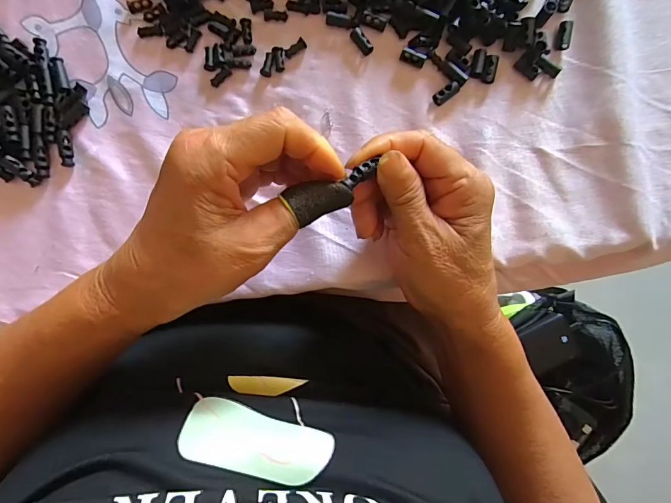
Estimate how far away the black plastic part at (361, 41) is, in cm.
29.0
